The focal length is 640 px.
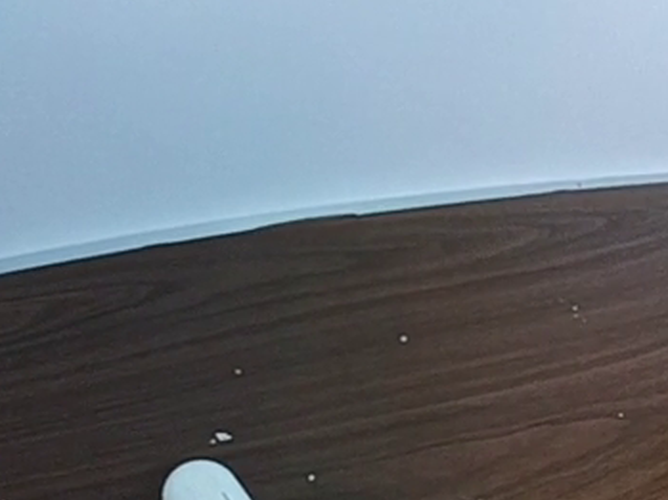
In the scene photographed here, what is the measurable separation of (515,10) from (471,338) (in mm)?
268

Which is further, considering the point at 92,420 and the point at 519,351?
the point at 519,351

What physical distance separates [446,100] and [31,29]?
1.058 feet

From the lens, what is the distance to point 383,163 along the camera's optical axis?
534 mm

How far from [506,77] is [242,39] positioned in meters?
0.230

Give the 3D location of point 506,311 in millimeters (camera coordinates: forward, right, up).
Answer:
(449, 124, -43)

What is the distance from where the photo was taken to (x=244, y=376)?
0.381 meters

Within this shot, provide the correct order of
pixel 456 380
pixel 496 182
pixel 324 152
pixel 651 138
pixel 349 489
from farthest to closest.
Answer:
1. pixel 651 138
2. pixel 496 182
3. pixel 324 152
4. pixel 456 380
5. pixel 349 489

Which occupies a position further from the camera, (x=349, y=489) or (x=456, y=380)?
(x=456, y=380)

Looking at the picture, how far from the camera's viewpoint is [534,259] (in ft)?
1.650

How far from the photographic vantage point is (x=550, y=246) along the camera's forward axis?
52.0 cm

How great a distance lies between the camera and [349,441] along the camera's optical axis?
1.154ft

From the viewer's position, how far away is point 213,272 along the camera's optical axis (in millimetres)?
450

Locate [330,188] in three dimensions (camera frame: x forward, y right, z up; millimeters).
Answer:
(527, -3, 50)

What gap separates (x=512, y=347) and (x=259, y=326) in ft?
0.559

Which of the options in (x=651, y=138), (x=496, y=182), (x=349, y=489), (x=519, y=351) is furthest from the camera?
(x=651, y=138)

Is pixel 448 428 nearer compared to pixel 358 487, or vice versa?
pixel 358 487

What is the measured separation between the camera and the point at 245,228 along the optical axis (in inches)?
19.40

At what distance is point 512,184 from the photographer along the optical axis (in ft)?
1.968

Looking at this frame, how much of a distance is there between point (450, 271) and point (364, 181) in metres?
0.112

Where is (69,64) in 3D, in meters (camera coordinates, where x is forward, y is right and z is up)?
(0.389, -0.173, 0.123)

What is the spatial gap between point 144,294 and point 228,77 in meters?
0.159

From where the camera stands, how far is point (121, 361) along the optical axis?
1.245 ft
